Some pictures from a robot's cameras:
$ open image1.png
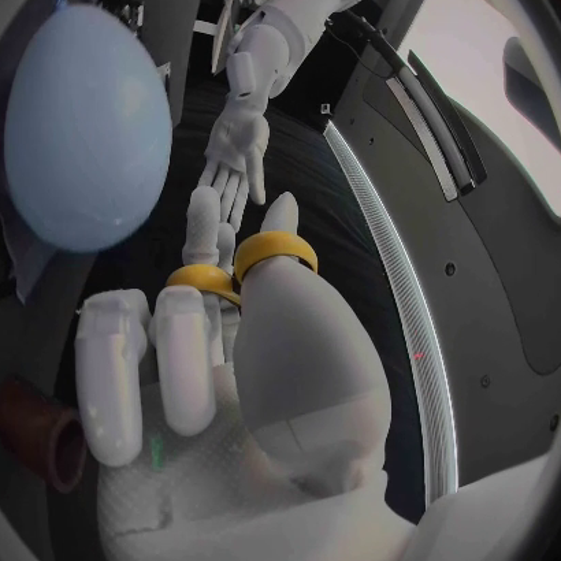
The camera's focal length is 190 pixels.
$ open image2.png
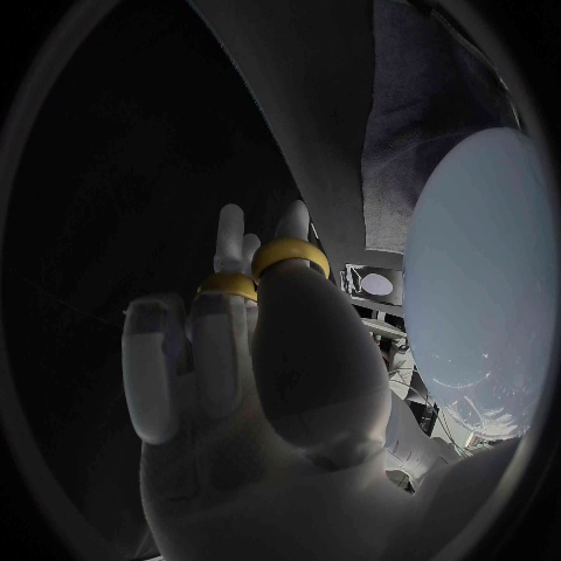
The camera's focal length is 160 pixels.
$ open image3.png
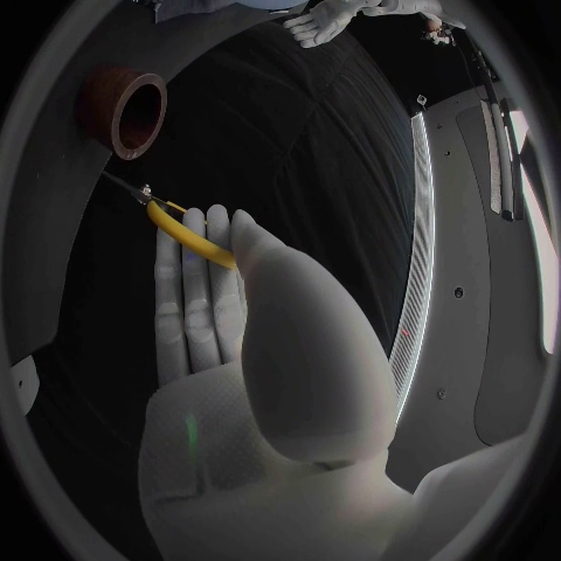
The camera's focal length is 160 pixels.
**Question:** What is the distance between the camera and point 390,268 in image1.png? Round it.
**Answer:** 5 feet

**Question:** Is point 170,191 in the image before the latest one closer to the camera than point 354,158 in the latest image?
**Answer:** Yes

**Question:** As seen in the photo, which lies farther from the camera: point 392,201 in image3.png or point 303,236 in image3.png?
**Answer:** Point 392,201 in image3.png

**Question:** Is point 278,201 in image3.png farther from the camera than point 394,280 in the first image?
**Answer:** No

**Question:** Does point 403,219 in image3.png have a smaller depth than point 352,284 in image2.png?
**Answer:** No

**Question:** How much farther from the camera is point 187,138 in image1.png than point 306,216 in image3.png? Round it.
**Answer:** 1 foot

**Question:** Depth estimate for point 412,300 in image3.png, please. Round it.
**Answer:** 3 feet

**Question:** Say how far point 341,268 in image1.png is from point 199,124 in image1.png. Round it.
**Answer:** 5 feet

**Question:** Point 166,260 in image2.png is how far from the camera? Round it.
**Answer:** 1 foot

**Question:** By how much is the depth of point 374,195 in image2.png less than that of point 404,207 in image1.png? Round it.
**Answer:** 4 feet

